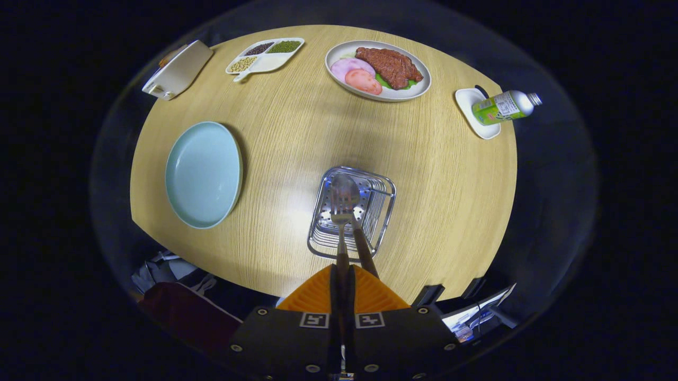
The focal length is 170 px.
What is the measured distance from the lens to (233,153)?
0.234 meters

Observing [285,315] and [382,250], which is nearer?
[285,315]

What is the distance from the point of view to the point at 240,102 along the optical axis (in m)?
0.231

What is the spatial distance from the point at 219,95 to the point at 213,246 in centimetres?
35.4

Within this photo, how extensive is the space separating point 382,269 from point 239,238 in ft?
0.861

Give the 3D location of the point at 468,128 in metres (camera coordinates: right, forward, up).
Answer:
(0.251, 0.255, 0.160)

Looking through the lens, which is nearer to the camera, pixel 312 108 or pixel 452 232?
pixel 312 108

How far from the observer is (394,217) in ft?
0.883

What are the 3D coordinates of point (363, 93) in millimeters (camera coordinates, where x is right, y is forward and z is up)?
(31, 226, 189)

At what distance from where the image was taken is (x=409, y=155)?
259 mm

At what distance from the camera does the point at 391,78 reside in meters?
0.220

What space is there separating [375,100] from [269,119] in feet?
0.591

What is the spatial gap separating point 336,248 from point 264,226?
0.125m

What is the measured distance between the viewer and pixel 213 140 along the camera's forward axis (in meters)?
0.229

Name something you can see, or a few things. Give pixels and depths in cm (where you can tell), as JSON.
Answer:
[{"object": "spoon", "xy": [347, 191]}, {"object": "round wooden table", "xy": [296, 132], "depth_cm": 24.7}, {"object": "wire cutlery holder", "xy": [364, 211]}, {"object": "pale blue plate", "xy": [204, 174], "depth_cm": 23.7}]

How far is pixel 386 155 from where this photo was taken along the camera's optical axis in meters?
0.258

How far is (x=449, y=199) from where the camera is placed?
0.271 m

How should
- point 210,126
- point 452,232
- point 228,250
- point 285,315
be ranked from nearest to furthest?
point 285,315
point 210,126
point 228,250
point 452,232
